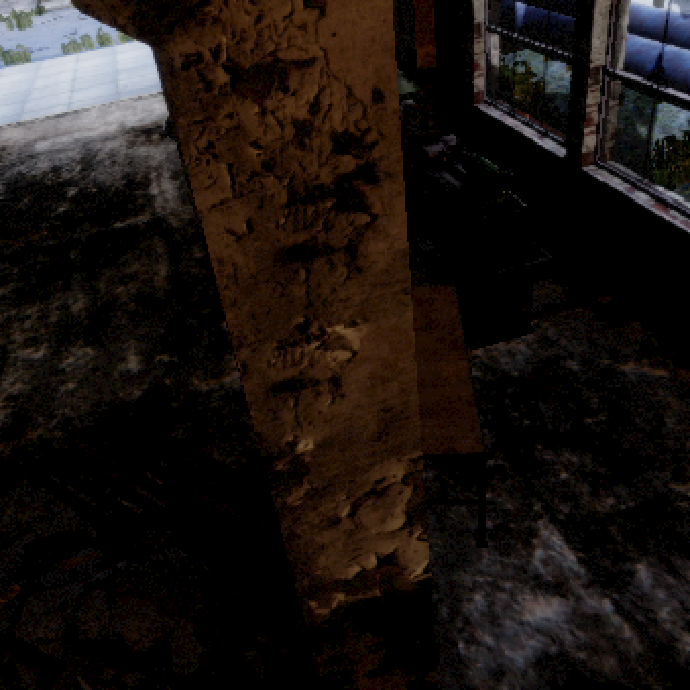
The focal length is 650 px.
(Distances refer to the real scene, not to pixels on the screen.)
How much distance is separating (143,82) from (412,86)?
956 cm

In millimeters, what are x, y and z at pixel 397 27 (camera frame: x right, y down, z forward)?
(704, -4319, 8445)

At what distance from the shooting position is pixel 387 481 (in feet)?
7.91

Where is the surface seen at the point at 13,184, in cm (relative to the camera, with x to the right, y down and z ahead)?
(-511, -248, 949)

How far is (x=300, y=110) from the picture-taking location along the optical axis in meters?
1.51

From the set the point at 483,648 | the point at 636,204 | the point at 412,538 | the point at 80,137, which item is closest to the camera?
the point at 412,538

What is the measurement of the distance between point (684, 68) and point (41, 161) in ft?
30.1

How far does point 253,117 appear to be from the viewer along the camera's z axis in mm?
1480

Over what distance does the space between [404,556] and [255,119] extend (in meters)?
1.88

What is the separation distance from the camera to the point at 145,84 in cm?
1338

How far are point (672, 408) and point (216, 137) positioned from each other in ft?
14.1

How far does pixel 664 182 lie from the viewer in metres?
7.29

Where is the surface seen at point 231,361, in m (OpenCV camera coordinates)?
(-1.01, 0.12, 5.69)

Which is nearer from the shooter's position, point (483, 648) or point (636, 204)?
point (483, 648)

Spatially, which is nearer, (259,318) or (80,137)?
(259,318)

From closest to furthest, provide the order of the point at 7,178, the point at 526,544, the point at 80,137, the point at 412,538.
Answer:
the point at 412,538 < the point at 526,544 < the point at 7,178 < the point at 80,137

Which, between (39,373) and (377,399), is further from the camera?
(39,373)

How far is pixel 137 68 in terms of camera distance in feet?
47.9

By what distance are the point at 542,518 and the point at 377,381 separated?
2.56 meters

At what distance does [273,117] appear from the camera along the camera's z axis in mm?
1495

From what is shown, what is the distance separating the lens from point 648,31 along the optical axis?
8.48m

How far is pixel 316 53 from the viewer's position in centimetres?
144

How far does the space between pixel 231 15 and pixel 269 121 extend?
25 centimetres
